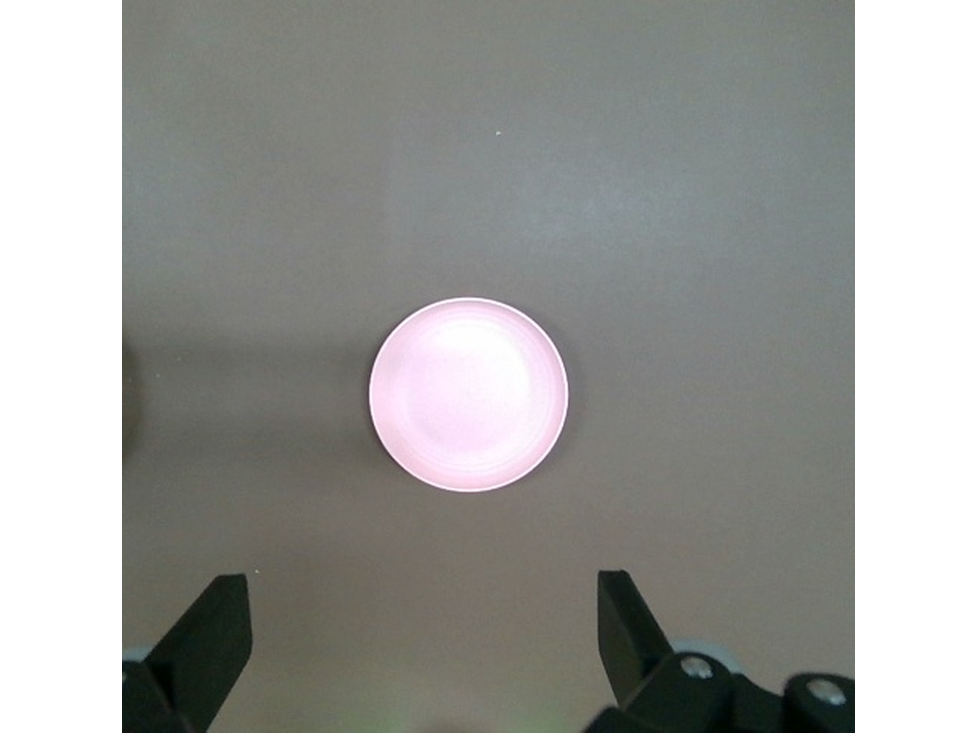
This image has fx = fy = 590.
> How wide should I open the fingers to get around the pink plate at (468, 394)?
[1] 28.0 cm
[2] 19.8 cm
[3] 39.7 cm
2
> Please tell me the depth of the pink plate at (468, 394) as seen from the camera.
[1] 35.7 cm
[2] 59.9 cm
2
